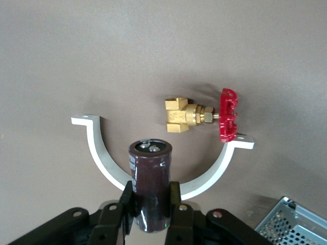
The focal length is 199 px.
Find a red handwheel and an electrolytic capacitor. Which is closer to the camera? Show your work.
Red handwheel: pixel (228, 116), depth ≈ 17.1 cm
Electrolytic capacitor: pixel (150, 184), depth ≈ 13.3 cm
Compare the depths: 13.3 < 17.1
Closer: electrolytic capacitor
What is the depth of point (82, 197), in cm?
27.8
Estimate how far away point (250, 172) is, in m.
0.230
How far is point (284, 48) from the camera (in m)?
0.191
